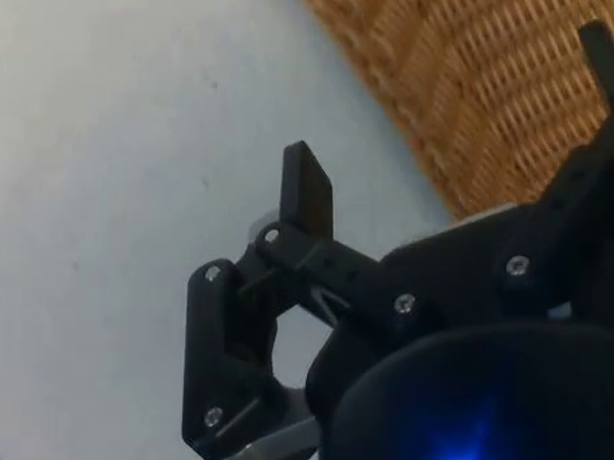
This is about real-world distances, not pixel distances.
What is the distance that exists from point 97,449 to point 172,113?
32.2 centimetres

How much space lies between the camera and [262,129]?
0.462m

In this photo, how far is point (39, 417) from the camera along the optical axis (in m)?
0.638

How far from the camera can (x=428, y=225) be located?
1.620 feet

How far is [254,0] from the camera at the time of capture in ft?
1.360

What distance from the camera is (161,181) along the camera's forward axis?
49.0 centimetres

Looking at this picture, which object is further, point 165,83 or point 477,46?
point 165,83

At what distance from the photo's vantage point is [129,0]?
421mm

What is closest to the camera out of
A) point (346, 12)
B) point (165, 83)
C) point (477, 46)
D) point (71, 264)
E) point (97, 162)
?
point (346, 12)

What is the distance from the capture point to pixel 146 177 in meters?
0.490

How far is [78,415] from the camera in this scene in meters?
0.633

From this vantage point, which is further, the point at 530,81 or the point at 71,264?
the point at 71,264

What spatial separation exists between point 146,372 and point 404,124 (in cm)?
30.8

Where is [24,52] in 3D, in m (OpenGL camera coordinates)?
(-0.150, 0.095, -0.445)

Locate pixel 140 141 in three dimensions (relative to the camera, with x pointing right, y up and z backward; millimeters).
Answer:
(-96, 51, -474)

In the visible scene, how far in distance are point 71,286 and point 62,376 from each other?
0.092 m

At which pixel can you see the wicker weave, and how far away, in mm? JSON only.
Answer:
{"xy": [544, 39], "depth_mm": 397}

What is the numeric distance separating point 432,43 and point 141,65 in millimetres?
157
